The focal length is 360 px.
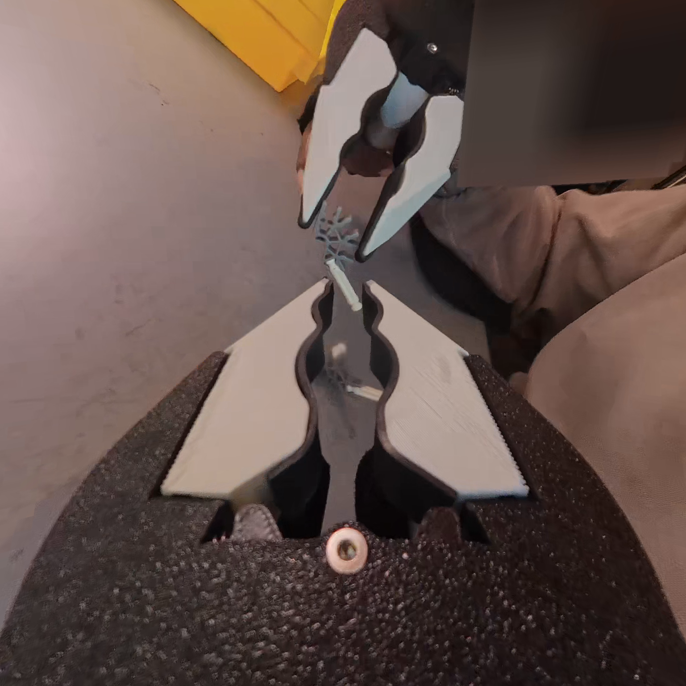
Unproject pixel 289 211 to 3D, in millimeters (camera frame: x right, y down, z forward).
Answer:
(-41, -103, 273)

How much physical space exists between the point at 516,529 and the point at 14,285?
18.4 cm

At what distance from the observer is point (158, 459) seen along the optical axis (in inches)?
2.81

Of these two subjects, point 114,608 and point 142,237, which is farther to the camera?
point 142,237

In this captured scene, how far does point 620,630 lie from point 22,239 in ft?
0.704

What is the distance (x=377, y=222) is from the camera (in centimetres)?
16.6

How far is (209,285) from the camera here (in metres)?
0.197

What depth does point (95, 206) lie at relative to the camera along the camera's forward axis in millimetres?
178

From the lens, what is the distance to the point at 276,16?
305 mm

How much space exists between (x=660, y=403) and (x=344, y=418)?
8.04 inches

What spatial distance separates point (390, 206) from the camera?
166 mm

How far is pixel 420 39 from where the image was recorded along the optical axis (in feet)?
0.560

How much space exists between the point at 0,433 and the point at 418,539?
0.138 meters

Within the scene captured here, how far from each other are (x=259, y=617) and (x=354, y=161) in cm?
25.1

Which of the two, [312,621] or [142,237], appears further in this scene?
[142,237]

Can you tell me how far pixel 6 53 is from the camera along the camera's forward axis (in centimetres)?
18.8

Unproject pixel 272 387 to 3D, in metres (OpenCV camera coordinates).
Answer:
(-0.017, 0.010, 0.087)

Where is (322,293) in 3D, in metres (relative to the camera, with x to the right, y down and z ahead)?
(-0.007, -0.018, 0.122)

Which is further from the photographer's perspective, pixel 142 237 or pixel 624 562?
pixel 142 237

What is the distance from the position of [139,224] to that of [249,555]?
188 millimetres

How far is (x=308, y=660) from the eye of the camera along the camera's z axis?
1.76 inches
